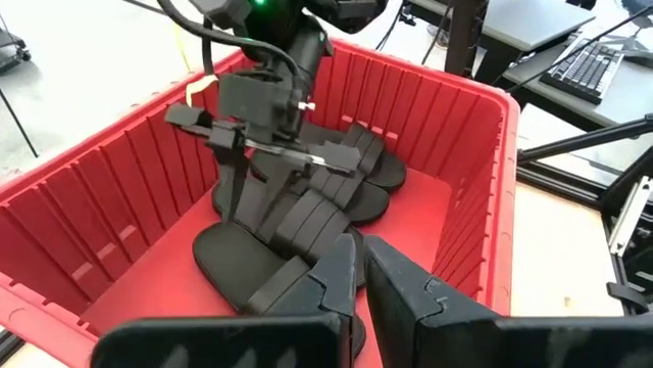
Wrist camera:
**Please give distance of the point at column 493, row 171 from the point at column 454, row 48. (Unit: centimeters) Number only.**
26.3

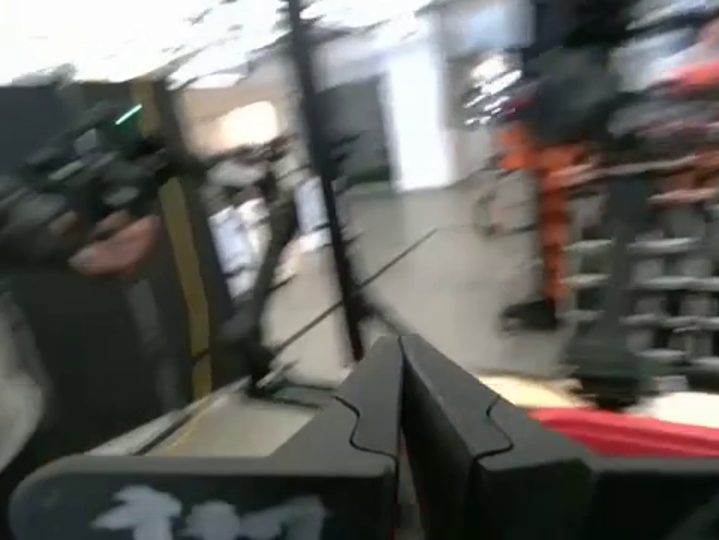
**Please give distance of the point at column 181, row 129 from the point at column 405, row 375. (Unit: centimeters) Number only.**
288.7

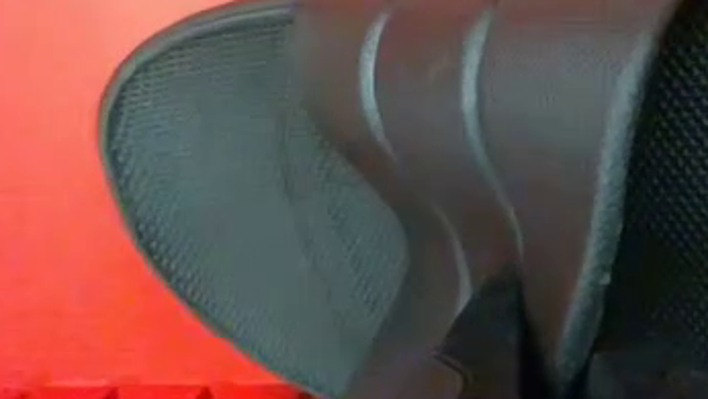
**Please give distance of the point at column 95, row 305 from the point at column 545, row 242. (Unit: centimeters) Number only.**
15.5

